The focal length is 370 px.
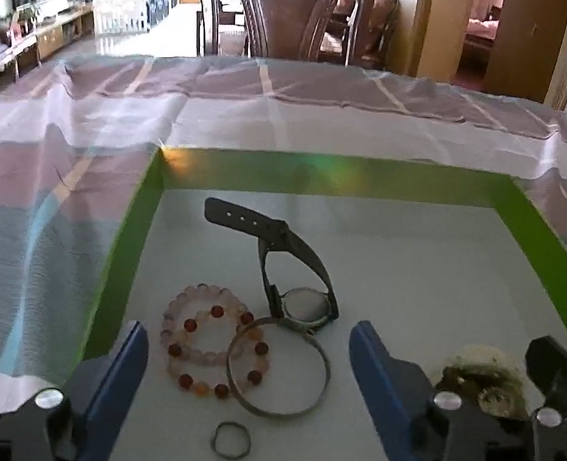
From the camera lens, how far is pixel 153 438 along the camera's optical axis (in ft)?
0.521

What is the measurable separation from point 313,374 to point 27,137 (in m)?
0.421

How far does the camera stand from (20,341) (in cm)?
17.9

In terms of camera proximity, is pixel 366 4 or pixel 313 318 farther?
pixel 366 4

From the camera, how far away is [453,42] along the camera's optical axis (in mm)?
1883

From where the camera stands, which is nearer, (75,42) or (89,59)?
(89,59)

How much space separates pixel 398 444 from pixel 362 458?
0.383ft

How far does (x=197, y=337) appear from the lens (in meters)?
0.209

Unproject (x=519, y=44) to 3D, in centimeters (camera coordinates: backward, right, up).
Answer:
(-238.5, 202.4, 153.2)

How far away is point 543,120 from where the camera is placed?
65.7 cm

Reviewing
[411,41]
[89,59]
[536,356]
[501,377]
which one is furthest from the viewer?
[411,41]

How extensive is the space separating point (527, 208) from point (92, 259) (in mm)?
327

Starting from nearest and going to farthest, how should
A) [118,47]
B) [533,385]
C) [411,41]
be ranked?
[533,385] → [411,41] → [118,47]

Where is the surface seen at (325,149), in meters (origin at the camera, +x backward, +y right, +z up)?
(-0.404, 0.047, 0.088)

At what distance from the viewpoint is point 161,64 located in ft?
1.925

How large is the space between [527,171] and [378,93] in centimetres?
26.9

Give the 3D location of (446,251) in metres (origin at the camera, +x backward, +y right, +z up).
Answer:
(-0.290, 0.136, -0.017)

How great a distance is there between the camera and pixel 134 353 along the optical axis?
0.321 ft

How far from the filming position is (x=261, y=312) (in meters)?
0.228

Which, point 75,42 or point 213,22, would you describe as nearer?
point 213,22

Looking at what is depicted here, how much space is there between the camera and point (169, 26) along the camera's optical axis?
12.866 feet

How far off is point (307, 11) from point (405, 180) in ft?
2.562

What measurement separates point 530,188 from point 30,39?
3.679 meters
